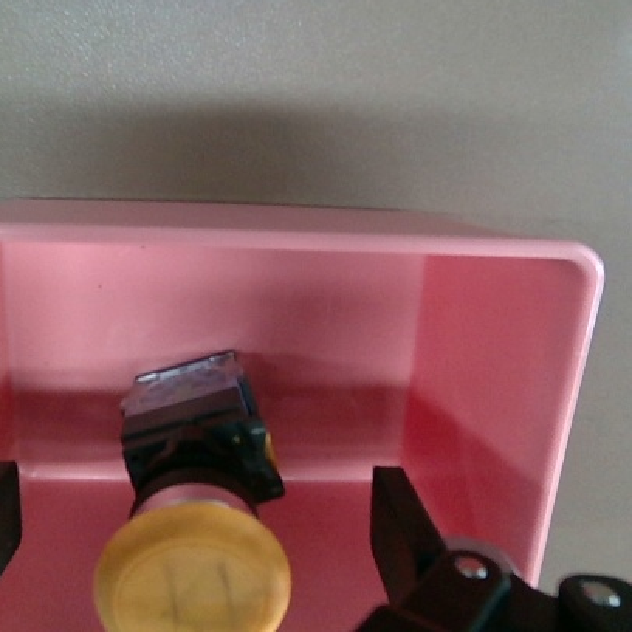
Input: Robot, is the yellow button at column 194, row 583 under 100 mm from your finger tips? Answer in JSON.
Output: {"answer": true}
